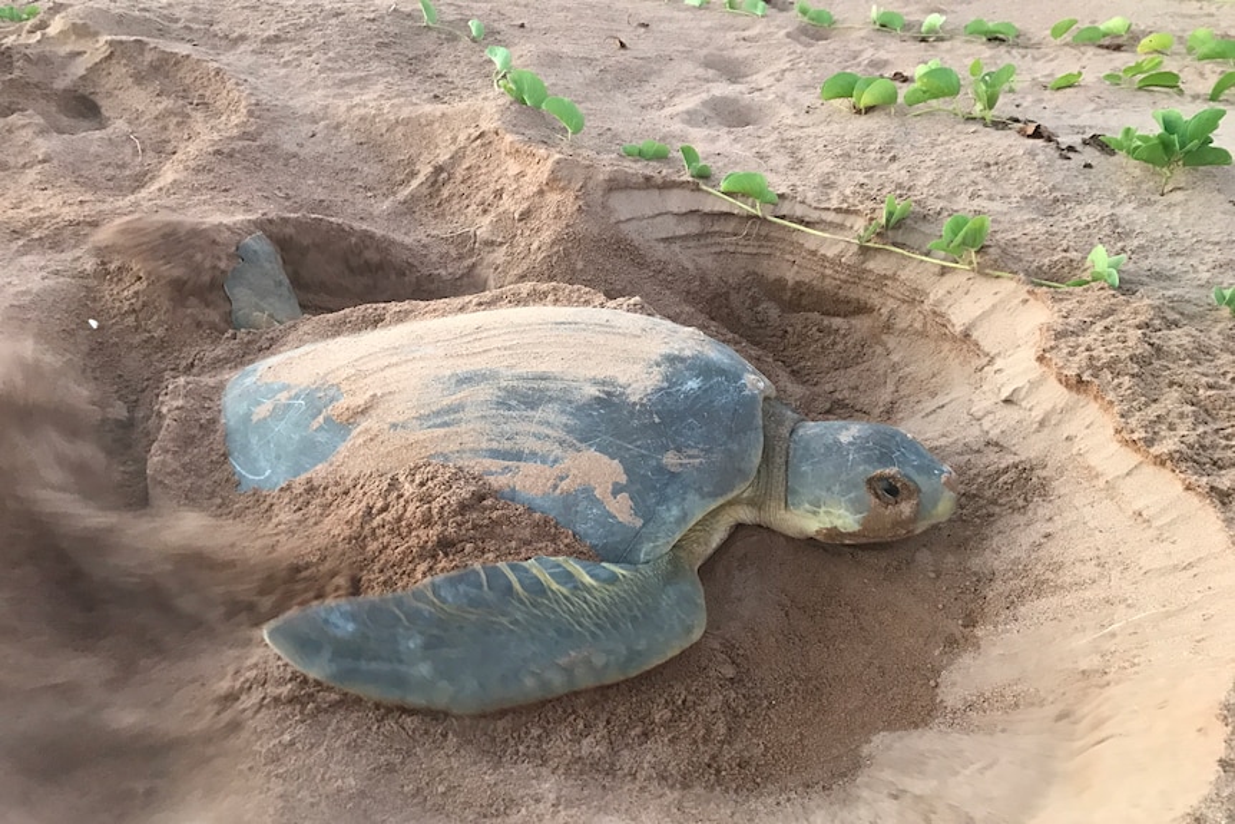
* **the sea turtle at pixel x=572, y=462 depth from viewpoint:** 149.3 cm
